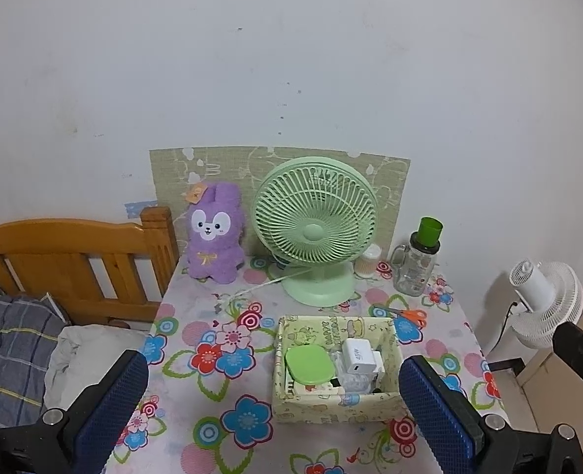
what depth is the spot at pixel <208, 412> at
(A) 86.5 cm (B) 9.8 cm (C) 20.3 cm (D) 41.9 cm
D

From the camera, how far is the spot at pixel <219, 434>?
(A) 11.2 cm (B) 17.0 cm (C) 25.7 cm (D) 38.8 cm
D

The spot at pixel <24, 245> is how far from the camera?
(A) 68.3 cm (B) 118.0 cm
A

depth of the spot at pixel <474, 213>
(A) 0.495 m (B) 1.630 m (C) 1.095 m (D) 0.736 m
D

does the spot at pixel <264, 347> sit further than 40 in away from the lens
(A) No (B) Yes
A

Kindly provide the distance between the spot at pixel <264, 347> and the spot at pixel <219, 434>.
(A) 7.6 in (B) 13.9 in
A

